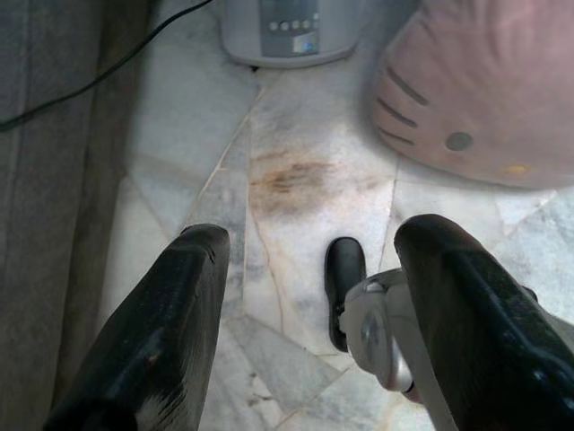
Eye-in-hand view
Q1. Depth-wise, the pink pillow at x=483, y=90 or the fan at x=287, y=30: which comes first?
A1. the pink pillow

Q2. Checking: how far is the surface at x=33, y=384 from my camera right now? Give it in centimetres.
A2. approx. 38.5 cm

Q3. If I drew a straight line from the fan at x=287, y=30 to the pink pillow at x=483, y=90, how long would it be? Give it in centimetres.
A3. approx. 32.6 cm

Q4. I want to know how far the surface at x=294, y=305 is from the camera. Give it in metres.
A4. approx. 0.634 m

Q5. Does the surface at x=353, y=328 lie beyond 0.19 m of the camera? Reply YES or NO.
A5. YES

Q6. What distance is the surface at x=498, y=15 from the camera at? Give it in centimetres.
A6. approx. 35.9 cm

